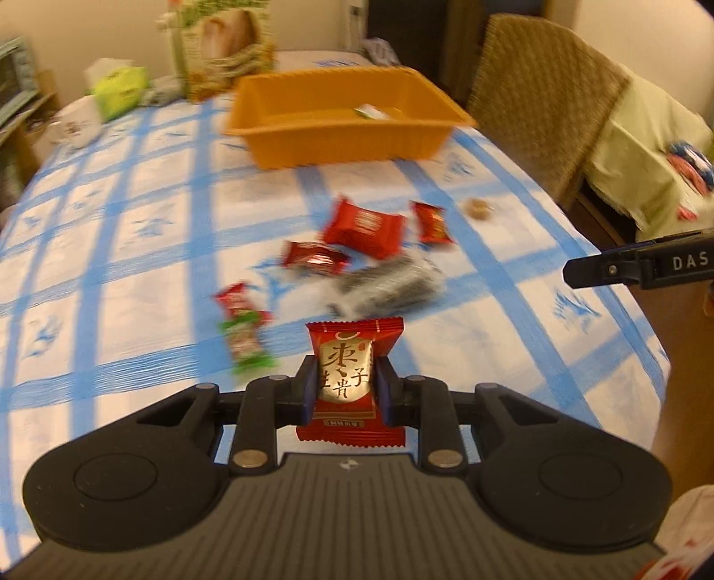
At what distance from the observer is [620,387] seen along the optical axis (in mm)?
202

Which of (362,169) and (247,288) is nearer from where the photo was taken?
(247,288)

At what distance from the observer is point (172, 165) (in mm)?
372

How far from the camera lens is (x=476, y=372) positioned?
216 mm

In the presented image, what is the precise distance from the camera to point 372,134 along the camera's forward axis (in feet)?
1.092

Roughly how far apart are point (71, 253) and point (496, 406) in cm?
40.5

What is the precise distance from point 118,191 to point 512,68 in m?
0.940

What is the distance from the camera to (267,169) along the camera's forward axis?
35.6 centimetres

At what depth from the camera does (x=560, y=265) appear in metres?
0.283

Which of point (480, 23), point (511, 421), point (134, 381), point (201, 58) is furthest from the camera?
point (480, 23)

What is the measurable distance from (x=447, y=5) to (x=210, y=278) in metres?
1.119

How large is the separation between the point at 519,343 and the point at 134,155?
53.9 cm

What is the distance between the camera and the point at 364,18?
78.3 centimetres

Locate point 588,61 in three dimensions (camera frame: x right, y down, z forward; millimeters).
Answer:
(551, -506, 483)

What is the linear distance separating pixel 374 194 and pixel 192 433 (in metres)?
0.302

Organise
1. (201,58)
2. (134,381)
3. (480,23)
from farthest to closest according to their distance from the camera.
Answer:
(480,23) > (201,58) > (134,381)

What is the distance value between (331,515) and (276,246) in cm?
25.5

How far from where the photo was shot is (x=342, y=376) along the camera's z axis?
0.137m

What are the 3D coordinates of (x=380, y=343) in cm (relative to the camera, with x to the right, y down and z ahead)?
(1.5, 2.8, 15.0)

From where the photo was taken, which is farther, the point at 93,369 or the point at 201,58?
the point at 201,58

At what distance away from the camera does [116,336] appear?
0.219 m

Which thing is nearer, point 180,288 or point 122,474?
point 122,474

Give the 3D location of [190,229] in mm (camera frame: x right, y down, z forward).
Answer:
(-154, -51, 295)
